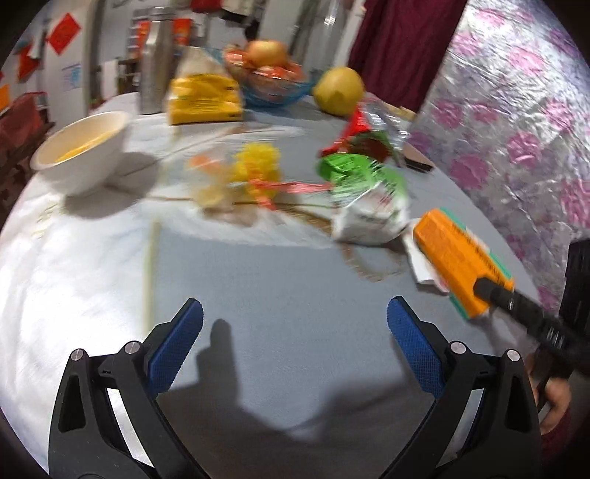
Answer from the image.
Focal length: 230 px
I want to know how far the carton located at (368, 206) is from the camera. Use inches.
7.0 inches
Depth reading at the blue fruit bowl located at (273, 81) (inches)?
13.7 inches
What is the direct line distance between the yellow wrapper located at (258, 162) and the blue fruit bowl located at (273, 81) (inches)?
11.1 inches
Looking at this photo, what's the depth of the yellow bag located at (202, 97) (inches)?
11.5 inches
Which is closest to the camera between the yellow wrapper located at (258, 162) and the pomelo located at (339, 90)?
the yellow wrapper
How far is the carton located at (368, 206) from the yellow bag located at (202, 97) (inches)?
12.1 inches
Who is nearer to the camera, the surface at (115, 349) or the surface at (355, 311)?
the surface at (115, 349)
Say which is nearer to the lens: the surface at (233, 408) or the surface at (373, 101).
the surface at (233, 408)
